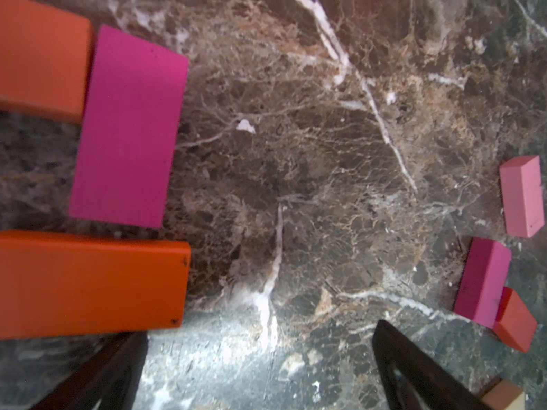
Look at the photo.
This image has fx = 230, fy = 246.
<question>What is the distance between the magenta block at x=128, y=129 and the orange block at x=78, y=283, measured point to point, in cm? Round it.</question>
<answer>roughly 5cm</answer>
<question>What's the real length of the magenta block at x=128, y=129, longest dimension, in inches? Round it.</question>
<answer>roughly 2in</answer>
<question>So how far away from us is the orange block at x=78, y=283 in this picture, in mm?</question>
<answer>roughly 75mm</answer>
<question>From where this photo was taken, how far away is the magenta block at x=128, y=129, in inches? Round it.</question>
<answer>roughly 3in</answer>
